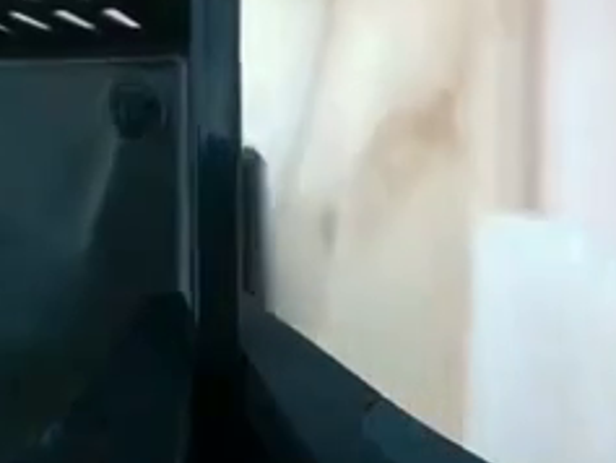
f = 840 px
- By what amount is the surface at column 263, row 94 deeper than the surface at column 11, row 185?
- Around 14.8 cm, I think.
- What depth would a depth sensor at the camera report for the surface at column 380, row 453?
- The surface at column 380, row 453 sits about 6.8 cm away.
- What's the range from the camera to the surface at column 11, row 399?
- 16.5 cm.
